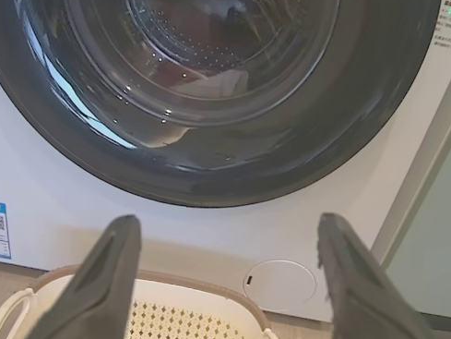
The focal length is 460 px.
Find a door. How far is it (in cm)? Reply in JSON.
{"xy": [383, 39], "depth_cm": 47.7}
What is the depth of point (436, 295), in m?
0.72
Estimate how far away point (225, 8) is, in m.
0.52
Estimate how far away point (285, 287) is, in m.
0.72
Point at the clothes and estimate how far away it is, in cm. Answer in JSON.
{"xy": [208, 82], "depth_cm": 55.5}
